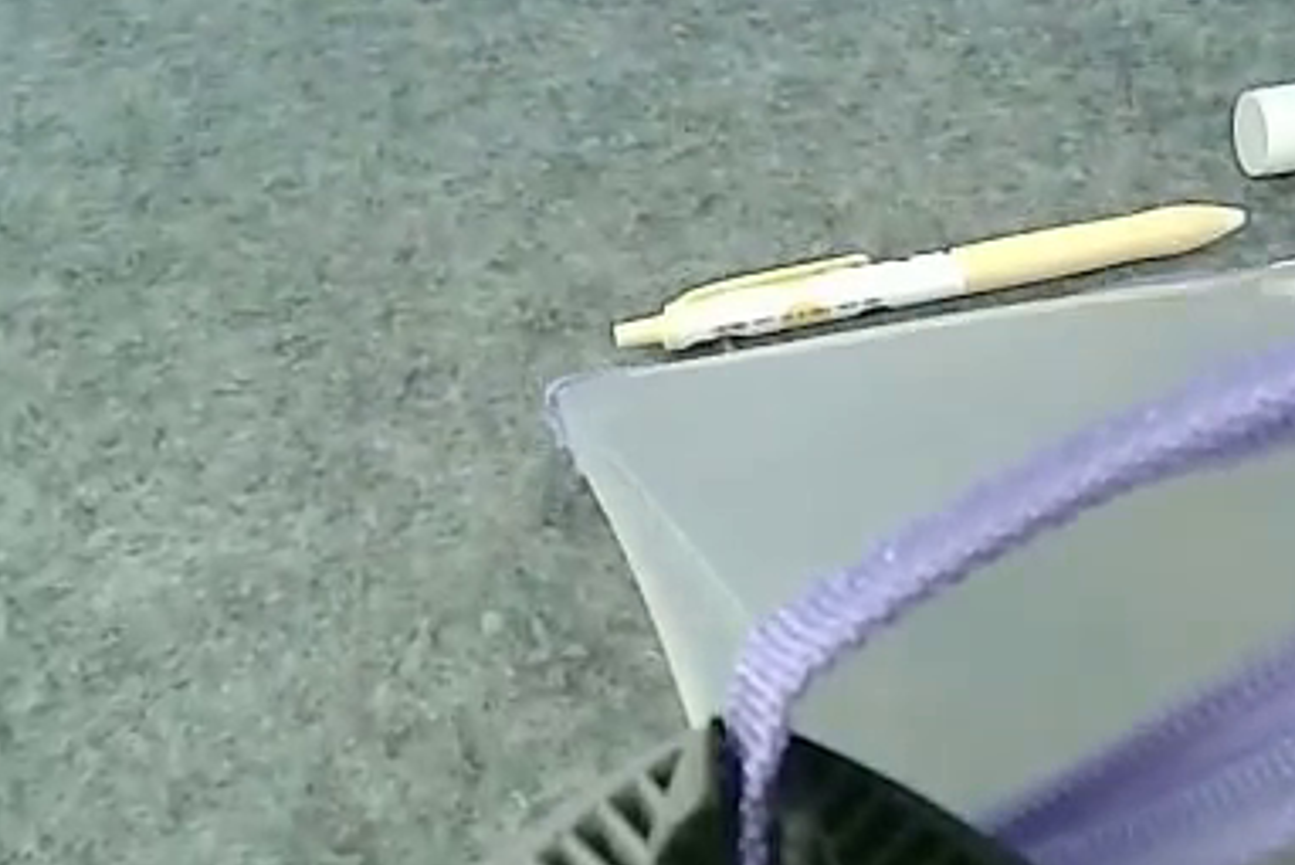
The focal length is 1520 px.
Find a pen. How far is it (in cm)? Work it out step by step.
Location: (805, 293)
Edges: (616, 330), (1242, 211)
Span in pixels = √((1242 - 616)² + (330 - 211)²) = 637 px
Physical span ≈ 14.5 cm
Distance from the camera = focal length · physical span / span in pixels = 1520 · 14.5 / 637 = 34.6 cm
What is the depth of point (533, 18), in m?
0.390
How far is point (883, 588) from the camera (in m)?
0.132
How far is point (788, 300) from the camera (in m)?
0.333
